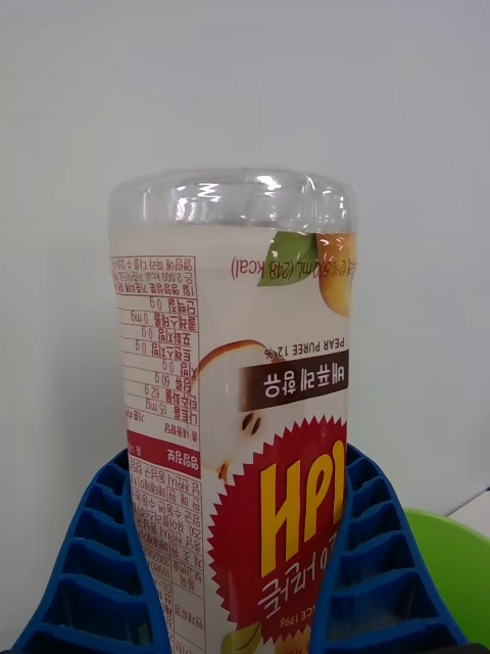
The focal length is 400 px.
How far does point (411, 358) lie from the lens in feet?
1.58

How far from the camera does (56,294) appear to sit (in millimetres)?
242

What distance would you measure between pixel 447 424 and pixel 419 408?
90 mm

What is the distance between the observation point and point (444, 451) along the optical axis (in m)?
0.59

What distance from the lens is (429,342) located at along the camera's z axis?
0.49 metres

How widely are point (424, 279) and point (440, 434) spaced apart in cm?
25.6

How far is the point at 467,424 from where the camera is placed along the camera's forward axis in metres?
0.61

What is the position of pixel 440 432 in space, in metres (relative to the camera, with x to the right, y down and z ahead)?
(0.283, 0.149, 0.573)

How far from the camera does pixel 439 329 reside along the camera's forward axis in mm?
495

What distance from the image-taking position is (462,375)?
56.0cm

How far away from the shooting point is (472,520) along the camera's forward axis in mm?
654

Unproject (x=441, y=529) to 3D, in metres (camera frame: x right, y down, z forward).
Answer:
(0.170, 0.173, 0.342)

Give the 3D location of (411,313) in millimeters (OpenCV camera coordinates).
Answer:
(192, -18, 457)

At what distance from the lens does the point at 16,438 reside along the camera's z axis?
0.26m
